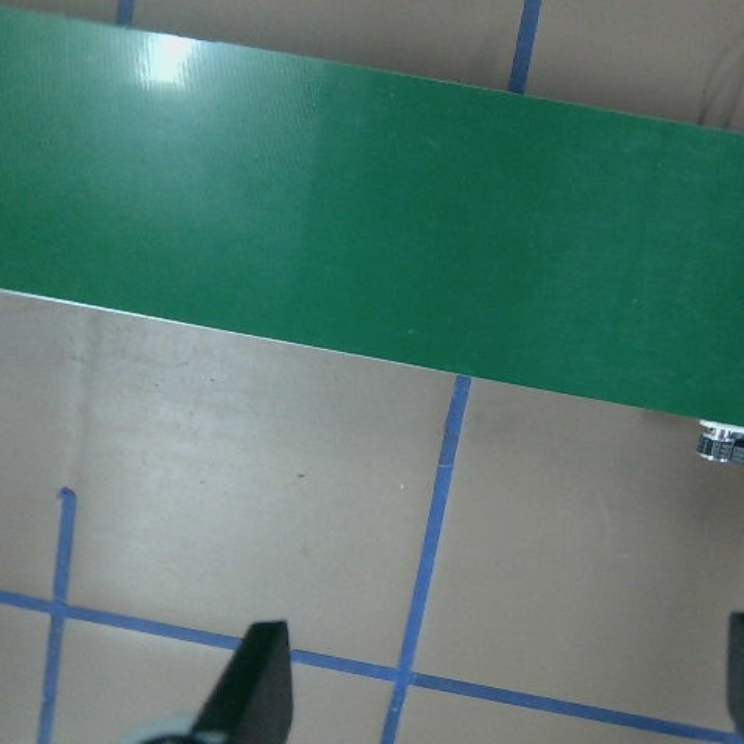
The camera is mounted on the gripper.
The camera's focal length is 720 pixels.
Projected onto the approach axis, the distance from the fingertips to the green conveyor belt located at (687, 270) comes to 22.9 centimeters.
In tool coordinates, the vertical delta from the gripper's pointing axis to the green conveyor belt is 8.6 centimeters up.
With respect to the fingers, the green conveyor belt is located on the right.
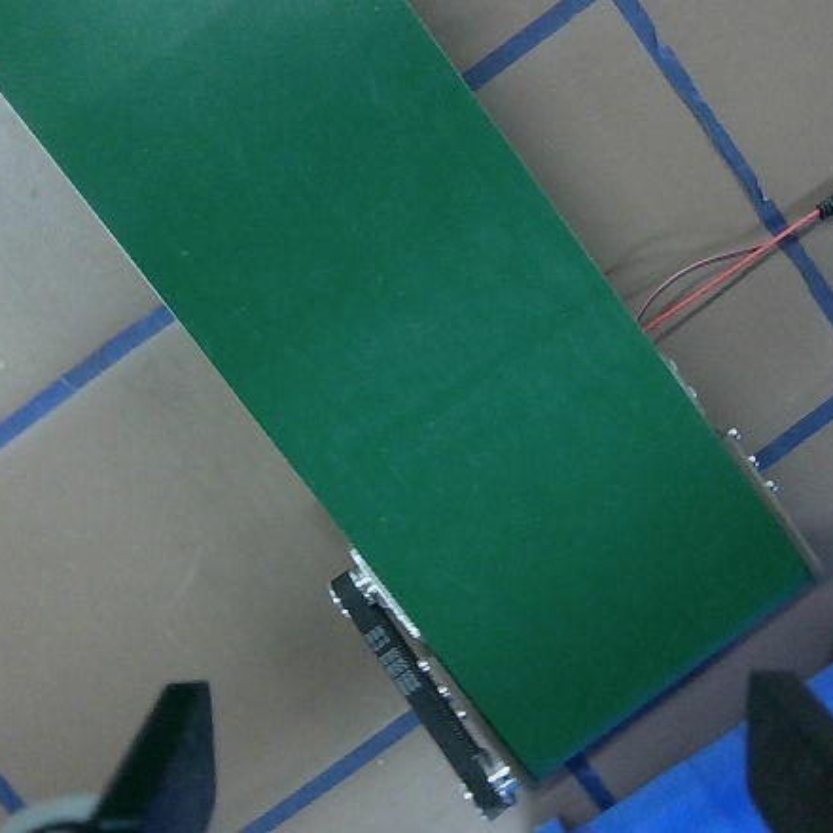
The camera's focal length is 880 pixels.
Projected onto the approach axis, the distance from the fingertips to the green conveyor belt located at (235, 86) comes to 20.1 centimeters.
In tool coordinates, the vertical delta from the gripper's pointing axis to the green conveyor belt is 15.1 centimeters up.
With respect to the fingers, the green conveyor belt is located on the left.
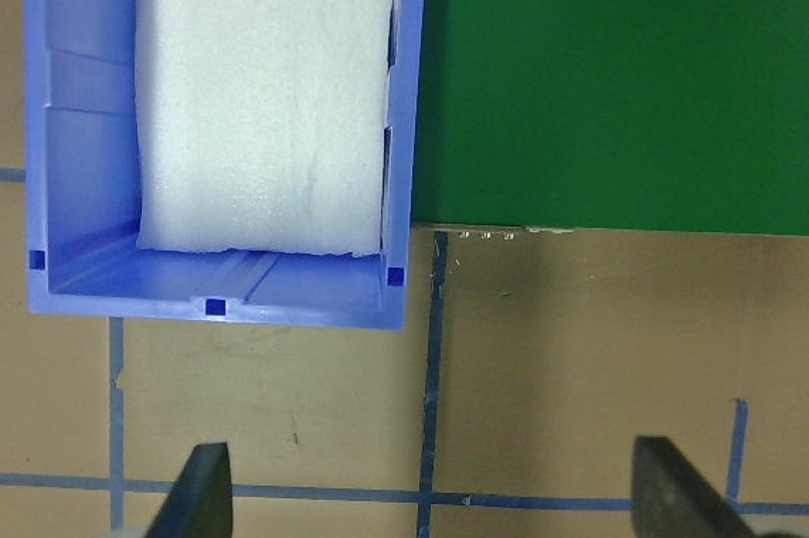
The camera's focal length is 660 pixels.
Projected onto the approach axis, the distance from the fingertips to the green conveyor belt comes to 25.6 centimeters.
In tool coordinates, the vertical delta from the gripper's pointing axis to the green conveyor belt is 10.0 centimeters up.
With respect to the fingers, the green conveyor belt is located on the right.
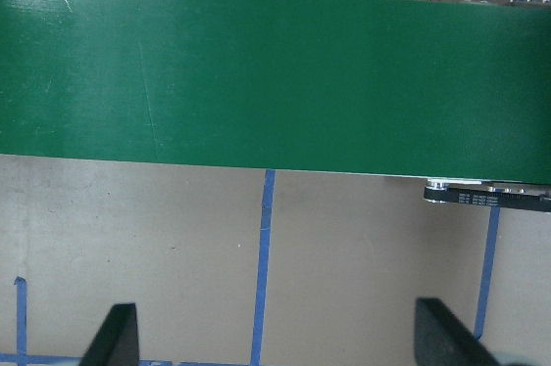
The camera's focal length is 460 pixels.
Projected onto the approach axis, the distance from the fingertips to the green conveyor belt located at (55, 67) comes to 22.6 centimeters.
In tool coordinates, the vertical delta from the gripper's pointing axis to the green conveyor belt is 9.8 centimeters up.
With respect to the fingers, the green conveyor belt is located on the left.
